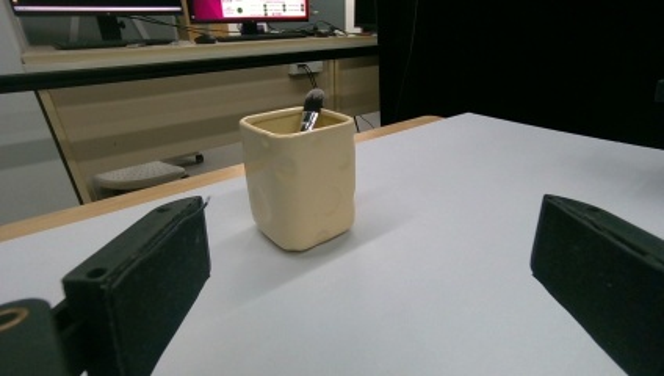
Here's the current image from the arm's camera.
Do you know how wide the cup is in meters? Tell me briefly.

The real width of the cup is roughly 0.098 m.

How far away does the brush sit from the point where this was shot in meters? Tell me briefly.

From the lens, the brush is about 0.322 m away.

Which is more close to camera, the cup or the wooden desk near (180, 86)? Answer in a sentence.

Of the cup and the wooden desk, nearest the camera position is the cup.

